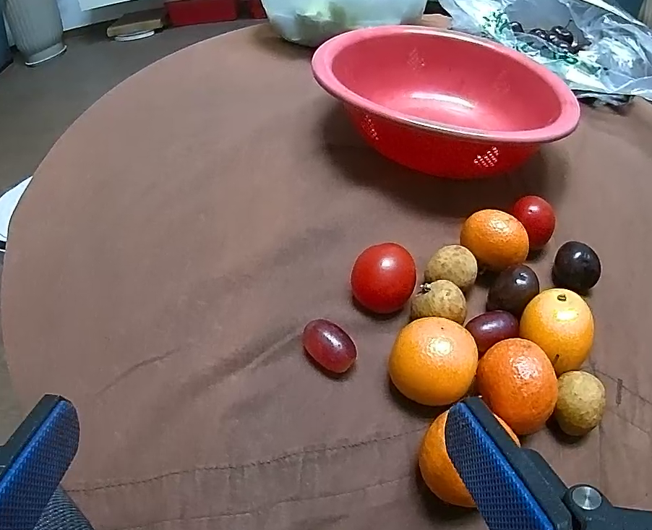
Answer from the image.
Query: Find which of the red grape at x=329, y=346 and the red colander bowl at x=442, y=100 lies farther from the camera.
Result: the red colander bowl
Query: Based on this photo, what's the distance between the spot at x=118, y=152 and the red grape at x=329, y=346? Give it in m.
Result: 0.24 metres
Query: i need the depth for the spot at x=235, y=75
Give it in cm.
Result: 41 centimetres
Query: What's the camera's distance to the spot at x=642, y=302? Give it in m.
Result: 0.22 metres
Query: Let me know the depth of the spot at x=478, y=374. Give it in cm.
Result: 17 centimetres
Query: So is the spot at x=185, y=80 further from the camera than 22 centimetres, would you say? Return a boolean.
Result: true
